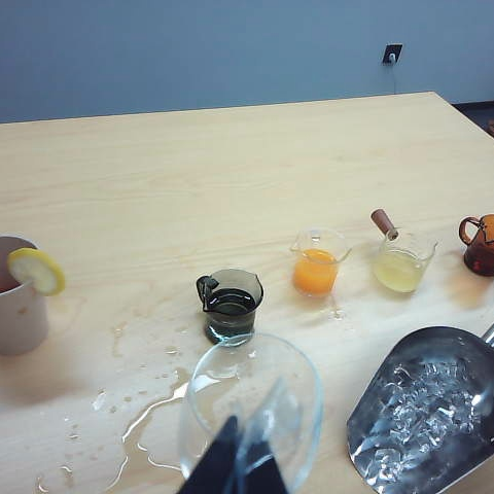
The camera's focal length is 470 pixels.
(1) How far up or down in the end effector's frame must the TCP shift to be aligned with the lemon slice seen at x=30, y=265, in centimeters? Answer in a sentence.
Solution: The TCP, moving up or down in the end effector's frame to center on the lemon slice seen at x=30, y=265, needs to go 12 centimeters down.
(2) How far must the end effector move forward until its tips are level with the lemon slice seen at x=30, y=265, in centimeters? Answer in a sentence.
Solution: Along the gripper's pointing direction, the lemon slice seen at x=30, y=265 lies ahead of the fingertips by 26 centimeters.
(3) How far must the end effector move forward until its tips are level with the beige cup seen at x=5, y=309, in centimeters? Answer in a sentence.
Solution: Along the gripper's pointing direction, the beige cup seen at x=5, y=309 lies ahead of the fingertips by 25 centimeters.
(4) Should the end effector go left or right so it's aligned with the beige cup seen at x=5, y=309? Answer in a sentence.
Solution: With the gripper as reference, the beige cup seen at x=5, y=309 sits to the left.
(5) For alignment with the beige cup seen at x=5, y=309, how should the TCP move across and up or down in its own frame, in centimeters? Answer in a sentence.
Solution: The sideways and vertical offset from the gripper's axis to the beige cup seen at x=5, y=309 is 23 centimeters left and 15 centimeters down.
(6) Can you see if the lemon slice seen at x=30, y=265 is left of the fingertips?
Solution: Yes
